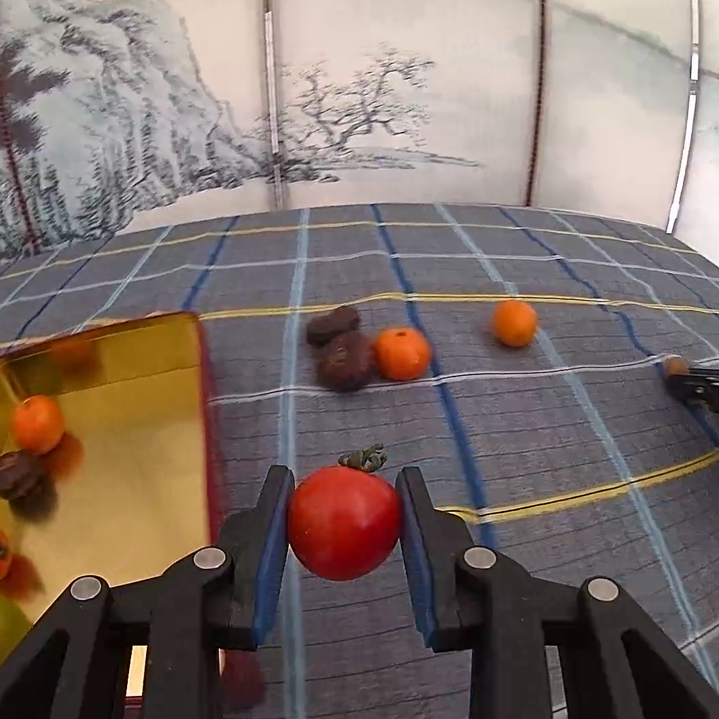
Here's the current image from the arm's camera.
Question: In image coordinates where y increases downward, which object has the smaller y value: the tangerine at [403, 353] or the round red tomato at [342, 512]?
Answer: the tangerine

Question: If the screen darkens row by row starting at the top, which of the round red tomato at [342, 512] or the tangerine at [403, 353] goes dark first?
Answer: the tangerine

